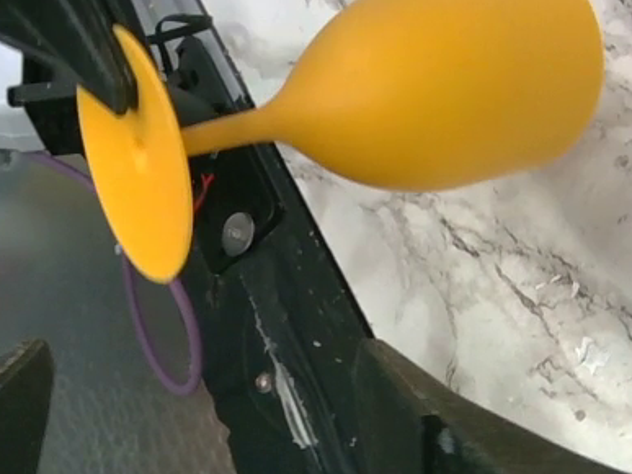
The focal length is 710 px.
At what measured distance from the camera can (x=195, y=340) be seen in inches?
19.01

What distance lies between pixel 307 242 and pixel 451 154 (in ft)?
0.671

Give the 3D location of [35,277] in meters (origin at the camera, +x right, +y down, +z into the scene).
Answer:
(-0.274, 0.039, 0.662)

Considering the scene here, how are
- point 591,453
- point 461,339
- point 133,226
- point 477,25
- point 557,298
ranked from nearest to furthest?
point 133,226 → point 477,25 → point 591,453 → point 557,298 → point 461,339

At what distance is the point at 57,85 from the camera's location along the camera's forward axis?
393mm

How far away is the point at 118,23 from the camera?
0.604ft

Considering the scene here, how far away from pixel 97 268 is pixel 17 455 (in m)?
0.493

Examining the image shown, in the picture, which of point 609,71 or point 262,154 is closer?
point 609,71

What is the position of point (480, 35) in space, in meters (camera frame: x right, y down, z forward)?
(0.051, -0.063, 0.232)

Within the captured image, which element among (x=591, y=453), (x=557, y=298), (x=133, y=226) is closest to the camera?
(x=133, y=226)

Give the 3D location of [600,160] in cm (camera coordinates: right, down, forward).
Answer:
(12.4, -3.3, 33.0)

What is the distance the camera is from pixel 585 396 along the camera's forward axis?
311 mm

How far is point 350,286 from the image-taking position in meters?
0.406

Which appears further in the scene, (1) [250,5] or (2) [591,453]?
(1) [250,5]

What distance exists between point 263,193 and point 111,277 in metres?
0.180

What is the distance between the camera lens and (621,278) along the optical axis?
31.2 centimetres

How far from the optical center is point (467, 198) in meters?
0.370

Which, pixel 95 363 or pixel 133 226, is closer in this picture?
pixel 133 226

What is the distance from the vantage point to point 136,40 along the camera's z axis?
18.4cm

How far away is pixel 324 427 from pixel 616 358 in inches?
6.29

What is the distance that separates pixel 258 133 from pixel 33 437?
0.408ft

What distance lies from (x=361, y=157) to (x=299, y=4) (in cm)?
28.7

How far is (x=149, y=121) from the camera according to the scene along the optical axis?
0.186 metres
